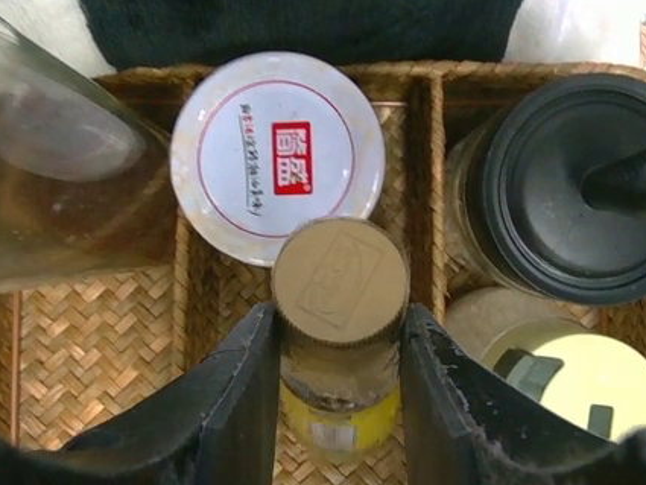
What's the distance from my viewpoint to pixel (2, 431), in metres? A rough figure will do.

0.27 metres

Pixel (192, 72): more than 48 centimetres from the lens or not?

no

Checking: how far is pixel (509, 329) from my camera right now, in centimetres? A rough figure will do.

20 centimetres

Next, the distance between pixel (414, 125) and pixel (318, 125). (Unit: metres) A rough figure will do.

0.08 metres

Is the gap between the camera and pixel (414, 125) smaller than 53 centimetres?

yes

